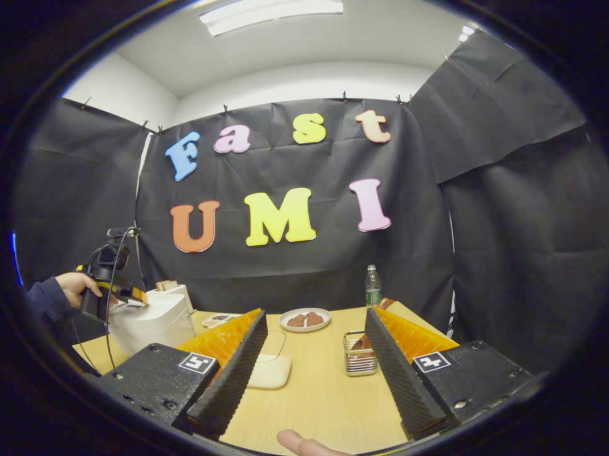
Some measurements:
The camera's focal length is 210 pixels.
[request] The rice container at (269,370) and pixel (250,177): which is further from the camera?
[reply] Pixel (250,177)
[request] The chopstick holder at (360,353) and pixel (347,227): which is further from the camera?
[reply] Pixel (347,227)
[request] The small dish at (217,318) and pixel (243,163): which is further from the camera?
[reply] Pixel (243,163)
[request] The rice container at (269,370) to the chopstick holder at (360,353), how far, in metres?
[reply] 0.229 metres
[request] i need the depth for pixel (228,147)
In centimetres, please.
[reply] 108.6 centimetres
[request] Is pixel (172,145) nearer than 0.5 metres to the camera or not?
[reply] Nope
